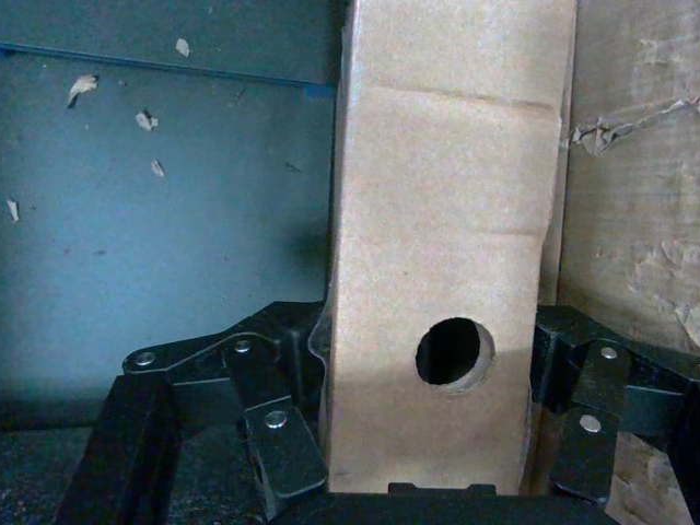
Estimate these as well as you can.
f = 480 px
What's the straight distance from pixel (467,63) over to pixel (356,221) (cm)? -> I'd say 4.7 centimetres.
How far does the camera sit from pixel (225,93) (cm)? -> About 23.2 centimetres from the camera.
What's the straight distance from pixel (225,93) over to pixel (452,232) (cm)? -> Straight line: 16.1 centimetres.
Depth estimate for pixel (452,232), please. I need it in cm. -> Around 11.5 centimetres.
Checking: how far is pixel (61,254) from pixel (116,348) (cm)? -> That's roughly 5.1 centimetres.
How far is pixel (61,254) from me, looking through this camera (cm)? -> Estimated at 23.5 centimetres.
camera to pixel (116,348) longer than camera to pixel (428,279)? Yes or no? -> yes
